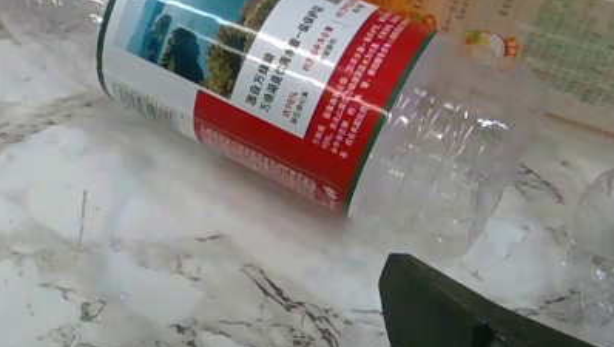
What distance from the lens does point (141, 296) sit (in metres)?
0.208

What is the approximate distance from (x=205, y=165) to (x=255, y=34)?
0.064 metres

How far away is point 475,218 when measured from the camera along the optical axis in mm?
200

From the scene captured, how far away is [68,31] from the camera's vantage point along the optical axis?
0.211 m

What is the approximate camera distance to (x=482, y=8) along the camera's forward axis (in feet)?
0.714

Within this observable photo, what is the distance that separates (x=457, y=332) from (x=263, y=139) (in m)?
0.099

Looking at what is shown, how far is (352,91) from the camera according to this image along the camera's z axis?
0.183 meters

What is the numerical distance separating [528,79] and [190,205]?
11.3 centimetres

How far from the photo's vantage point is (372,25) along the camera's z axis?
0.632 ft

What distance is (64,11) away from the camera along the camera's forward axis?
0.689ft

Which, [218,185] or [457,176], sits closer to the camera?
[457,176]

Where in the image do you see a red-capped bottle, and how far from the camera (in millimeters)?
(247, 57), 189 millimeters

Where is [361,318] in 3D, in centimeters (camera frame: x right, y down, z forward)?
(1.6, 4.5, 21.3)

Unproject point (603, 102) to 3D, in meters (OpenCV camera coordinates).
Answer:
(0.092, -0.022, 0.225)

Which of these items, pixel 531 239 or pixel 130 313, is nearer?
pixel 130 313

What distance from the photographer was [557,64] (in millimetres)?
221

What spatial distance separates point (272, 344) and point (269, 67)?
8.4cm

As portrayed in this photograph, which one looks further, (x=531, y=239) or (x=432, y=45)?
(x=531, y=239)
